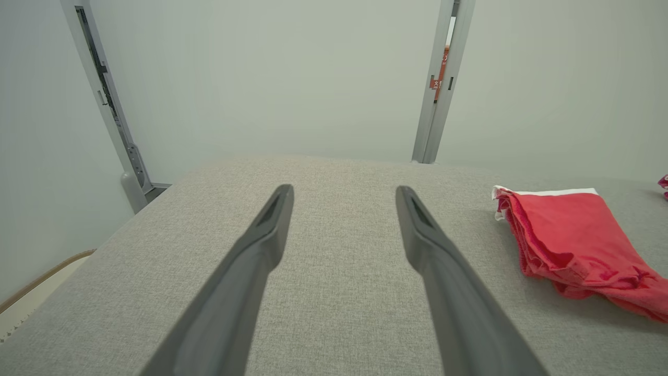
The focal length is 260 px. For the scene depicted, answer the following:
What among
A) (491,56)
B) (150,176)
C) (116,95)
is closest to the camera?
(491,56)

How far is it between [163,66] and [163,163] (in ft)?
1.159

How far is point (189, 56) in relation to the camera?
2.414ft

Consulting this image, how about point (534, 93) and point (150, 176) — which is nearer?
point (534, 93)

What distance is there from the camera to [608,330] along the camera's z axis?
222 millimetres

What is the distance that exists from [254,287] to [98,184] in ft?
2.573

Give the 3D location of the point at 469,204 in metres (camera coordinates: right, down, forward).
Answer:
(0.201, 0.041, 0.378)

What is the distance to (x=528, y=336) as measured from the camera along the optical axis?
0.218 metres

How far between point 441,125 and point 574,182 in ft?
1.212

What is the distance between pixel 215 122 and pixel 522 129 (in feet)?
3.151

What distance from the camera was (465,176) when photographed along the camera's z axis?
18.41 inches

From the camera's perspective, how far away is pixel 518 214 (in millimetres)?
279

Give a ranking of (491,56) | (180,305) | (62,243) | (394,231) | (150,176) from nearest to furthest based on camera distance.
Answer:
1. (180,305)
2. (394,231)
3. (62,243)
4. (491,56)
5. (150,176)

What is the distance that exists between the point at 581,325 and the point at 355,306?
0.213 metres

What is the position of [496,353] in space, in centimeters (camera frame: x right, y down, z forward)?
(3.4, 3.7, 5.1)

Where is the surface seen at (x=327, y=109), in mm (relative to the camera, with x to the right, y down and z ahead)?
(-21, -208, 782)

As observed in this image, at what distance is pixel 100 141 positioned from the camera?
1.997 ft

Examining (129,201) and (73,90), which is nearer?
(73,90)

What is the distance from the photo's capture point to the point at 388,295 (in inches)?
9.86

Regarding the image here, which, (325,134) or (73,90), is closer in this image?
(73,90)

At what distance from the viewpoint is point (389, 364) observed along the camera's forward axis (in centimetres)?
20.2

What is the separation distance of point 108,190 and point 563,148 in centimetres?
131.1

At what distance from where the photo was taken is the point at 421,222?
87 mm
